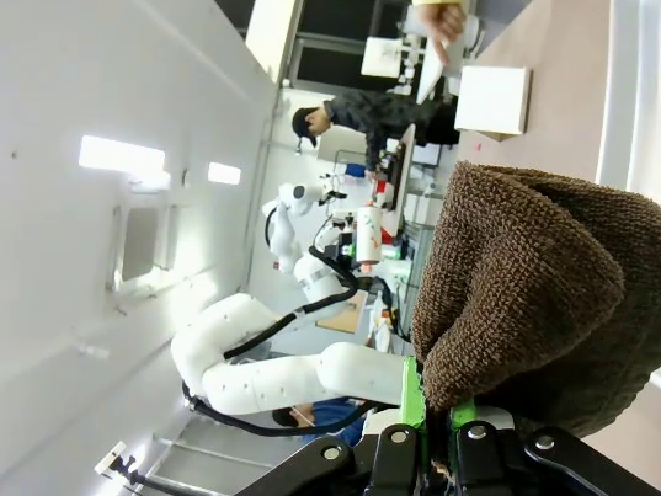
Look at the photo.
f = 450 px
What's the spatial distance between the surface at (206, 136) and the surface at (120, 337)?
about 1.96 m
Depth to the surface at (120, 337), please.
about 2.89 m
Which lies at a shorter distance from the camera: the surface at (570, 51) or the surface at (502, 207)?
the surface at (502, 207)
